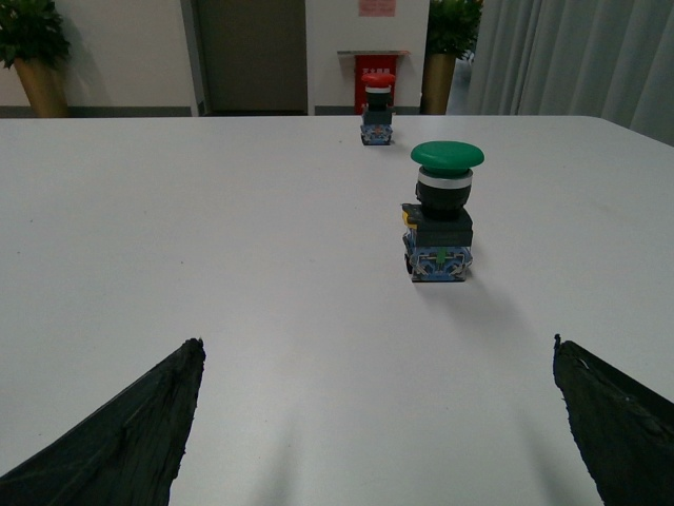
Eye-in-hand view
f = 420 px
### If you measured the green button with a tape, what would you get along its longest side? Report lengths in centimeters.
Approximately 3.6 cm.

